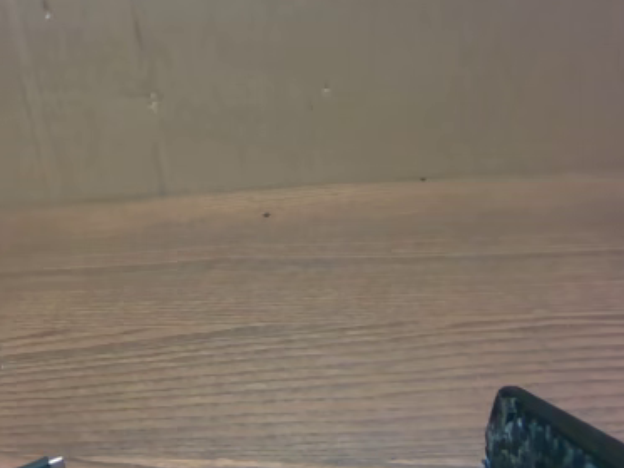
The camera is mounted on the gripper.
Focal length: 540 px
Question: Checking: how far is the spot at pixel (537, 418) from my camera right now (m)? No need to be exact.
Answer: Its depth is about 0.09 metres.

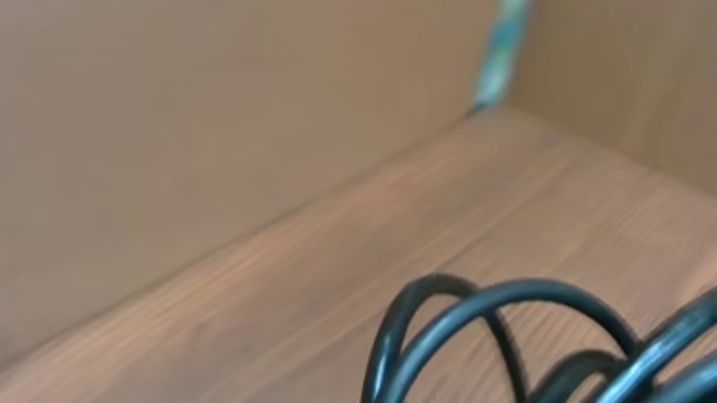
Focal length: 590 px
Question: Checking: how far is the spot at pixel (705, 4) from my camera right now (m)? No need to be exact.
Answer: Its depth is about 0.70 metres.

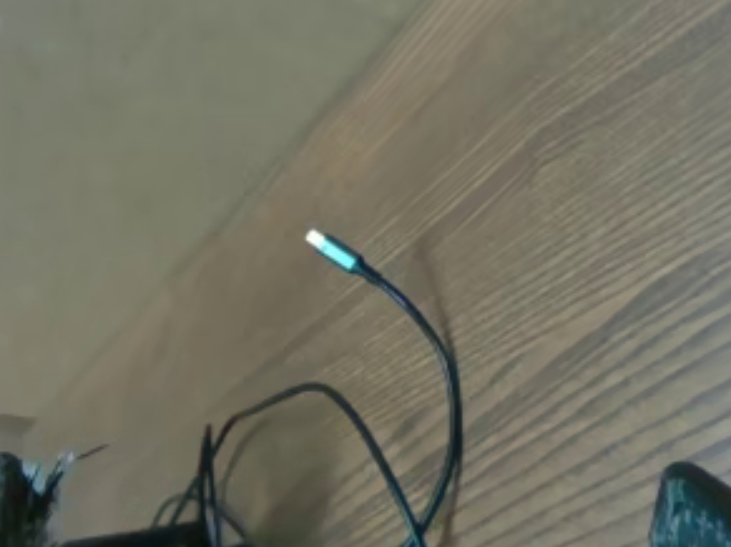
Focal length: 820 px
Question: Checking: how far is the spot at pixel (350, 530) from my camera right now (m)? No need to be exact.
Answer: Its depth is about 0.46 metres.

